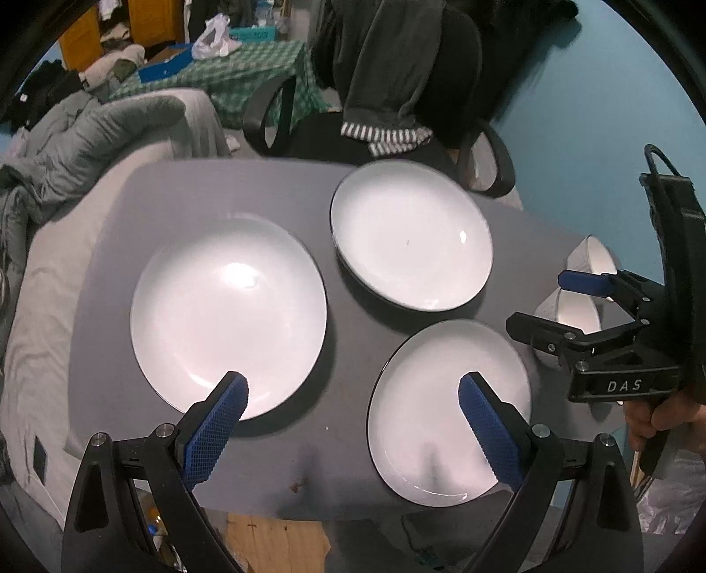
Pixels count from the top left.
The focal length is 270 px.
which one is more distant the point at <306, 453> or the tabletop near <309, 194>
the tabletop near <309, 194>

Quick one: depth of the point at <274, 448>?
6.9in

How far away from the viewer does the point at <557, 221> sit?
21.9in

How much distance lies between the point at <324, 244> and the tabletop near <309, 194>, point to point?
2.4in

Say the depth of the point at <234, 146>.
41.0in

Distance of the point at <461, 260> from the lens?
9.3in

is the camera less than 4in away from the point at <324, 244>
no

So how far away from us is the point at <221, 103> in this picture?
37.4in

